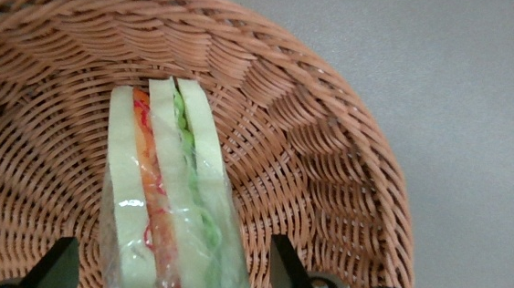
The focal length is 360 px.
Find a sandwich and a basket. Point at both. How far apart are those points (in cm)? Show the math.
Sandwich: at (182, 263), depth ≈ 12.8 cm
Basket: at (27, 60), depth ≈ 17.7 cm
Gap in the image plane ≈ 11.6 cm
Depth gap = 17.7 − 12.8 = 4.9 cm
Straight-line distance = √(gap in the image plane² + depth gap²) = √(11.6² + 4.9²) = 12.6 cm
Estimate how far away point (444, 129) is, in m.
0.225
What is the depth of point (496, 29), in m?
0.216
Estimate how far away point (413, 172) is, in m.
0.229
